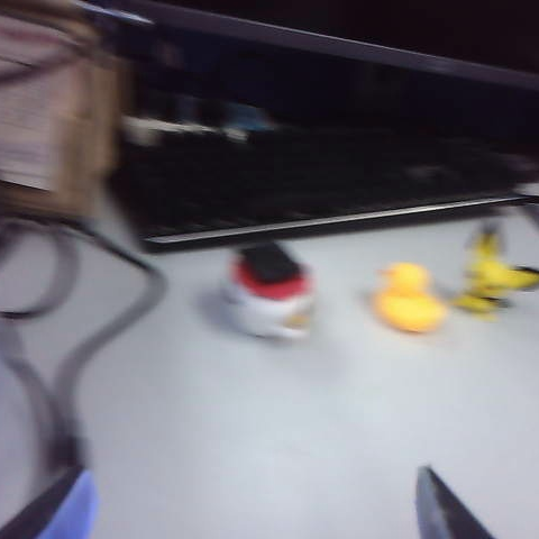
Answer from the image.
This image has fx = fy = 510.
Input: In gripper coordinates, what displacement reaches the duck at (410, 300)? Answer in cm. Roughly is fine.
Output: right by 9 centimeters, down by 12 centimeters, forward by 26 centimeters
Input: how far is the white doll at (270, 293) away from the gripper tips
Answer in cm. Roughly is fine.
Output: 22 centimeters
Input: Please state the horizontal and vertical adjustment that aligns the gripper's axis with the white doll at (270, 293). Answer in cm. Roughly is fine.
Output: left by 1 centimeter / down by 9 centimeters
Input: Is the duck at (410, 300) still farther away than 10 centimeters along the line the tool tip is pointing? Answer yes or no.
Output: yes
